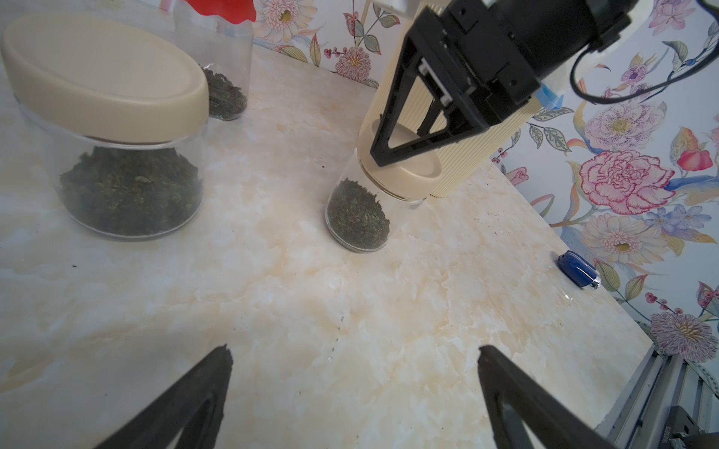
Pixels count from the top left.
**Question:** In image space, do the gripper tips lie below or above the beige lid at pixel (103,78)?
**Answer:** Below.

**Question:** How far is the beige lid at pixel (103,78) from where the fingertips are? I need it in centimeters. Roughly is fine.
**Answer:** About 17 cm.

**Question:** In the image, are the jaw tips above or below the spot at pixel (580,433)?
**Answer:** Above.

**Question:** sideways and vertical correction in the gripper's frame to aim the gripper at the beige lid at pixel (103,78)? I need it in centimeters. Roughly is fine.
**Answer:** Left: 12 cm, up: 9 cm.

